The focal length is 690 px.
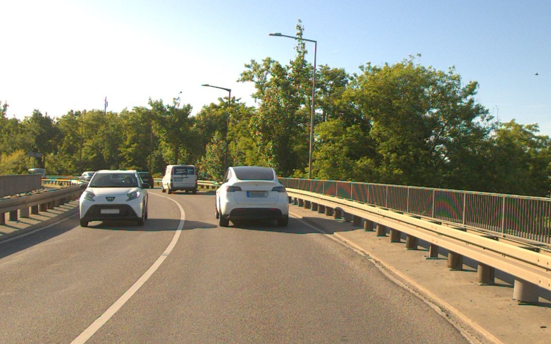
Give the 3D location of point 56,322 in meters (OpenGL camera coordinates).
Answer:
(-2.19, -1.44, -7.02)

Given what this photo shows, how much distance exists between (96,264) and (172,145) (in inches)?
2211

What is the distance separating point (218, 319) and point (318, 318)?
105cm

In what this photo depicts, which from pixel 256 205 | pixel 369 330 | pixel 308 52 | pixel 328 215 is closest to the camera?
pixel 369 330

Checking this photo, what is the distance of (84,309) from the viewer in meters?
7.75

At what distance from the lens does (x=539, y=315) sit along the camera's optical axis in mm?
6863

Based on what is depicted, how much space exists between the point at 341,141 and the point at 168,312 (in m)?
32.1

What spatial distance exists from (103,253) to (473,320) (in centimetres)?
804

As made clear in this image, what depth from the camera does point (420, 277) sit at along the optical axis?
967cm

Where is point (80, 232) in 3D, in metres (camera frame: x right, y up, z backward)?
(-4.90, -1.46, -17.59)

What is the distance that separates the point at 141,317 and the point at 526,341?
12.6 ft

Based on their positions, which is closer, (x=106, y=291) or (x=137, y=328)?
(x=137, y=328)

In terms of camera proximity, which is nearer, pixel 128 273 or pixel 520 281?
pixel 520 281

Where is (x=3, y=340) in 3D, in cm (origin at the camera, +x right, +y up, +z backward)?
(-246, -145, -636)

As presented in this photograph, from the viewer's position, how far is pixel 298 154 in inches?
2066

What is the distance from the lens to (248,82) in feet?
165

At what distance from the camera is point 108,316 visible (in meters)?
7.34

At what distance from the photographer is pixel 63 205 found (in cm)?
2724

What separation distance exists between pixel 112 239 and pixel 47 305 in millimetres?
7838

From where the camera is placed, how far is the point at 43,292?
8986 mm

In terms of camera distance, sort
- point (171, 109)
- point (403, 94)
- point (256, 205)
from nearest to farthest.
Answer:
point (256, 205)
point (403, 94)
point (171, 109)

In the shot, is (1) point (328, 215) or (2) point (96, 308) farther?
(1) point (328, 215)

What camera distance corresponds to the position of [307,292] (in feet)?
28.8
